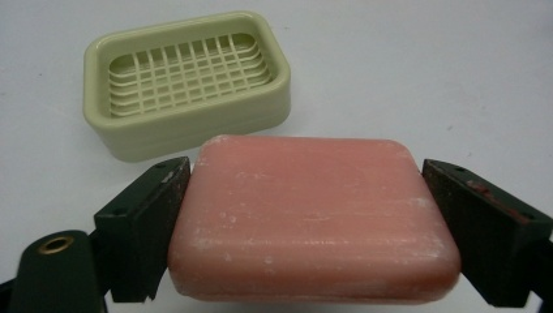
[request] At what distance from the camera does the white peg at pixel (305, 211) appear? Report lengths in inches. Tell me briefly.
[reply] I don't see any white peg in this image.
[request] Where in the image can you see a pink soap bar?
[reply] (313, 221)
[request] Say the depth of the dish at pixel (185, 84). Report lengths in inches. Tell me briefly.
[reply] The camera is 7.4 inches from the dish at pixel (185, 84).
